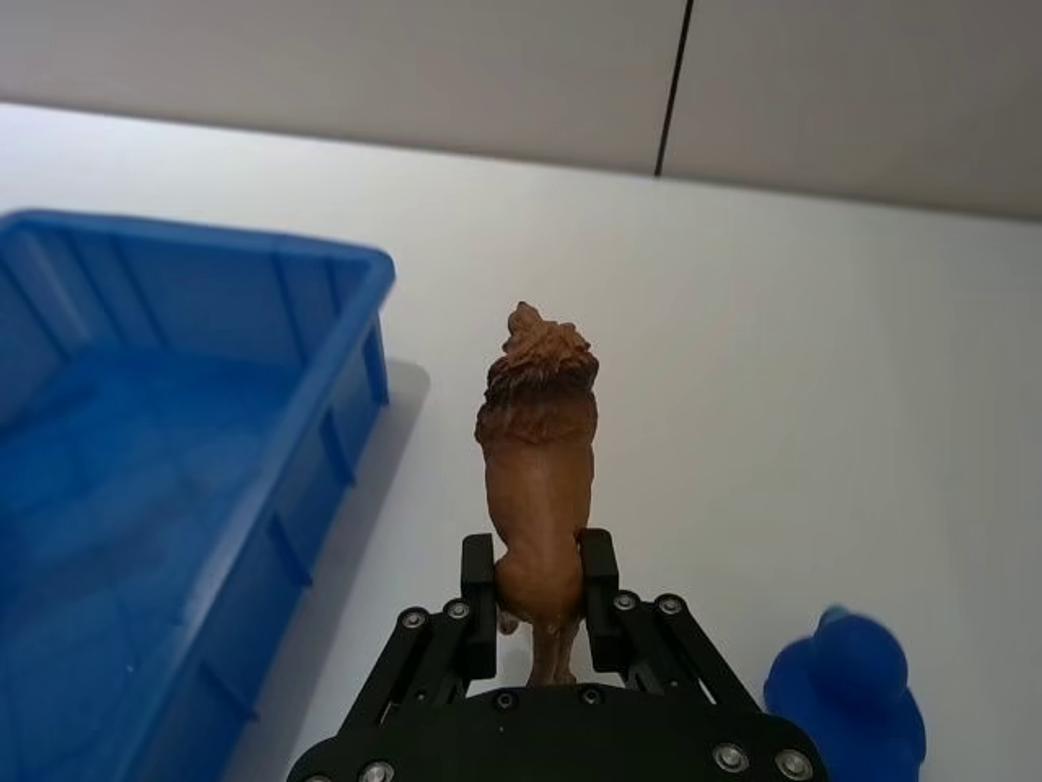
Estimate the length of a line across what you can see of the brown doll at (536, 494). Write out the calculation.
Actual size ≈ 2.7 cm
Endpoints: (487, 491), (589, 498)
Apparent size = √((589 - 487)² + (498 - 491)²) = 102 px
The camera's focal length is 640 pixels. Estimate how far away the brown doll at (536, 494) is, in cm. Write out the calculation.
Distance from the camera = focal length × actual size / apparent size = 640 × 2.7 / 102 = 16.9 cm
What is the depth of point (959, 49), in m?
0.385
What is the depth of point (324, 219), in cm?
41.7
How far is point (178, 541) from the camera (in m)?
0.250
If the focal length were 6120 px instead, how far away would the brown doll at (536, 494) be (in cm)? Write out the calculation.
Distance from the camera = focal length × actual size / apparent size = 6120 × 2.7 / 102 = 162.0 cm
